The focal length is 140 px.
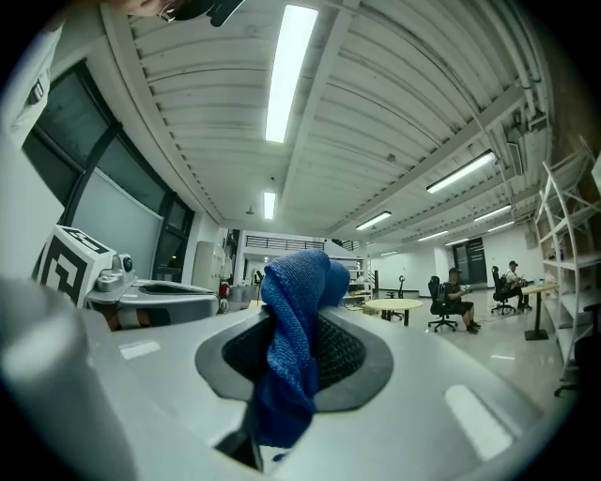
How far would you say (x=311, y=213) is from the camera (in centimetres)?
362.3

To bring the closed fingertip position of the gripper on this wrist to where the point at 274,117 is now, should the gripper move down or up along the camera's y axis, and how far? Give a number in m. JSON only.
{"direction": "up", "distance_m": 1.039}

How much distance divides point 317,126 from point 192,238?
10.546 ft

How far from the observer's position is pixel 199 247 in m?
2.711

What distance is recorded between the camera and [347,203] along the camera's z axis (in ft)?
9.930

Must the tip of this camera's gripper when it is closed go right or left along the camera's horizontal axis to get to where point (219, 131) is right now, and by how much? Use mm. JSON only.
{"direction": "left", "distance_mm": 976}

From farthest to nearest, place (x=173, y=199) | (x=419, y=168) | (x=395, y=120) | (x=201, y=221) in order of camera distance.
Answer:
1. (x=201, y=221)
2. (x=173, y=199)
3. (x=419, y=168)
4. (x=395, y=120)

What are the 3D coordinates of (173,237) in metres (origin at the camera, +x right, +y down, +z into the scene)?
(-2.516, 0.035, 2.241)

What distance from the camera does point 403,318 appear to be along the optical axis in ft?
9.106

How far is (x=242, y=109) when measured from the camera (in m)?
1.114

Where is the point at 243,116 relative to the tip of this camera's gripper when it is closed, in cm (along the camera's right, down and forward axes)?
(-60.2, -134.4, 108.4)

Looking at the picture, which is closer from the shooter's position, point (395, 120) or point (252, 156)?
point (395, 120)

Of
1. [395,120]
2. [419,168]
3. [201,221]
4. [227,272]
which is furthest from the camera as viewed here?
[227,272]

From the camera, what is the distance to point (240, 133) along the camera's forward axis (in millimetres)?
1413

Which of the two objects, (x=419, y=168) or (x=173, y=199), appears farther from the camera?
(x=173, y=199)

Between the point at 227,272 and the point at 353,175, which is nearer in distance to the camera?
the point at 353,175

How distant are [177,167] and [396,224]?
209.99 inches

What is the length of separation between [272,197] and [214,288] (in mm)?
2528

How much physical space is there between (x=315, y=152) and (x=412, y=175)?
5.147 ft

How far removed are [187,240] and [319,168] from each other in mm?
3114

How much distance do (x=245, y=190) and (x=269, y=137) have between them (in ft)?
5.432

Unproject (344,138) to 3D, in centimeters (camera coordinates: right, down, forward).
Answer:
(53.6, -118.0, 147.7)

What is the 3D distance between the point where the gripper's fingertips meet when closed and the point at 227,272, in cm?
491.6

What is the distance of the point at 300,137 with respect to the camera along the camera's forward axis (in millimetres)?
1328

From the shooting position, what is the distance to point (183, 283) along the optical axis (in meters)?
2.417

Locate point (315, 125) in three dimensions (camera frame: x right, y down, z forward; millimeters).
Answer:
(166, -1228, 1333)

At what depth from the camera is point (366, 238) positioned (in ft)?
14.887
